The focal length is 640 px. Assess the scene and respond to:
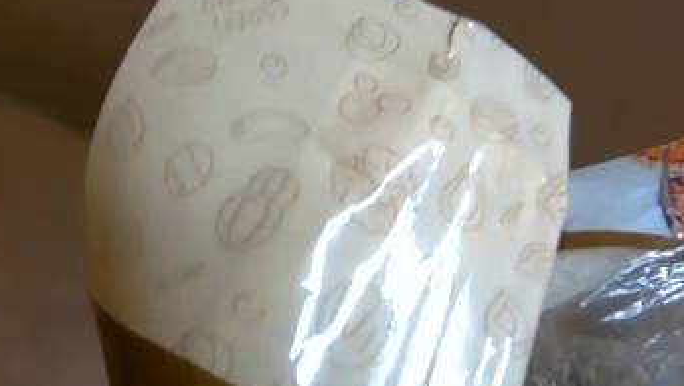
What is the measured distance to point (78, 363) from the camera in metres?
0.483

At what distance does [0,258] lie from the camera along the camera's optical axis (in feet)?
1.638

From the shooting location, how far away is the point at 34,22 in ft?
1.789

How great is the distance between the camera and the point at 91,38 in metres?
0.551

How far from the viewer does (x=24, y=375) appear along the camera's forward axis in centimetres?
45.9

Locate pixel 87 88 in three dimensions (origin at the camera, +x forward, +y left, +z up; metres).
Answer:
(0.595, 0.244, 0.101)

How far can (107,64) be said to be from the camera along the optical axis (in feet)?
1.872

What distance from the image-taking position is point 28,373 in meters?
0.461

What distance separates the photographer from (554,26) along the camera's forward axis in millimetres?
499

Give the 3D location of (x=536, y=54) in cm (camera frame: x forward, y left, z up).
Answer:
(51.8, -14.7, 10.6)

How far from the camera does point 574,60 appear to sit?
51.9 centimetres
